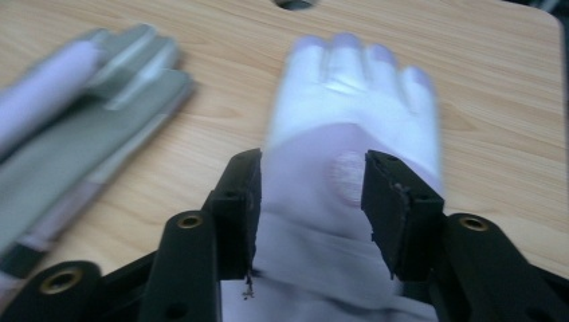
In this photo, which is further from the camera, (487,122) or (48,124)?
(487,122)

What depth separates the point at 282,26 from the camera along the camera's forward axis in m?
0.277

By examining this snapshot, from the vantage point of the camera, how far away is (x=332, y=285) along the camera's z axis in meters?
0.110

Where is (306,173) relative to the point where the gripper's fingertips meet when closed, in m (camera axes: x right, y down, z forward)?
(0.002, 0.000, 0.032)

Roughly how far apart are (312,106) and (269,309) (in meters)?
0.113

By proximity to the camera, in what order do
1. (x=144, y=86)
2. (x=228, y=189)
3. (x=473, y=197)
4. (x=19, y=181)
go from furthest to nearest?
(x=144, y=86) > (x=473, y=197) > (x=19, y=181) > (x=228, y=189)

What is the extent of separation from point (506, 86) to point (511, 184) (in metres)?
0.095

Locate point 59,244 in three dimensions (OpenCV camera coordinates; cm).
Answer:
(-13.1, 4.9, 16.8)

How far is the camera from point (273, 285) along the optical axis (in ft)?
0.379

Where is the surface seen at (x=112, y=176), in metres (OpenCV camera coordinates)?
(-0.113, 0.010, 0.191)

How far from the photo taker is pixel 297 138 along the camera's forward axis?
6.36 inches

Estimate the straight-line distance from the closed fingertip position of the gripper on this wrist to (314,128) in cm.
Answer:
5.7

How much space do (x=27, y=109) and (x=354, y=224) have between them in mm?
185

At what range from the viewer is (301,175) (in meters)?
0.145

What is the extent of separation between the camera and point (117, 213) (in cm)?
17.8

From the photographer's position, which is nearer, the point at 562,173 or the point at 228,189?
the point at 228,189

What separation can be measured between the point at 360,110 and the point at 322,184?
5.8cm

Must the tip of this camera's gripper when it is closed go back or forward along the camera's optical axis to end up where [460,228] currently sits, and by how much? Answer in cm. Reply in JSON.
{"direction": "back", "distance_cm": 5.0}

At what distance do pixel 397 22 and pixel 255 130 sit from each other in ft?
0.609

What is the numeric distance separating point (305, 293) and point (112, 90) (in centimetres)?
18.6

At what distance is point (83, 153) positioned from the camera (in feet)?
0.564

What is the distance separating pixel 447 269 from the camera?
2.41 inches

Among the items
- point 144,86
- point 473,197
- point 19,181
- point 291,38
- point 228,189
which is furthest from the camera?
point 291,38

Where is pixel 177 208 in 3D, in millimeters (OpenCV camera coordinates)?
(-66, 30, 180)

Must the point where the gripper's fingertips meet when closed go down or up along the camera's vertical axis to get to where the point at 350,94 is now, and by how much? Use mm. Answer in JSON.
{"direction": "up", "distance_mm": 46}

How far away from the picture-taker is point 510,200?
183 mm
